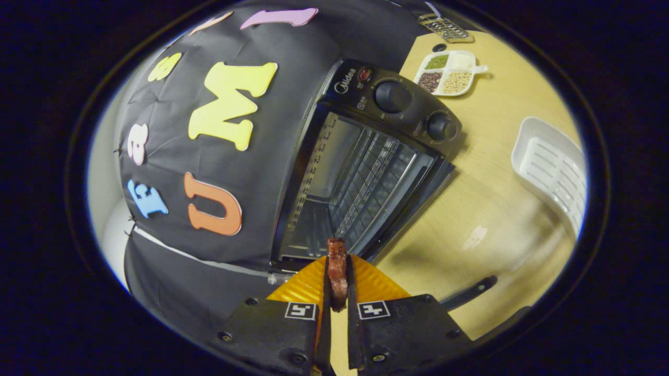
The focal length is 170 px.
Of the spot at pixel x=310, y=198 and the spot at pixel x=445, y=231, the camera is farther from the spot at pixel x=310, y=198.
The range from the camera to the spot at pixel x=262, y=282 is 71 centimetres.
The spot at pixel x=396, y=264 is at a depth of 25 centimetres.
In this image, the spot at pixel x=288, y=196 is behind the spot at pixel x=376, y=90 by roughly 5 centimetres.
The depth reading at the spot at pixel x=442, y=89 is 21 centimetres.
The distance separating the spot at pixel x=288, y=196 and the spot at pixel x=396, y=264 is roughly 22 centimetres.
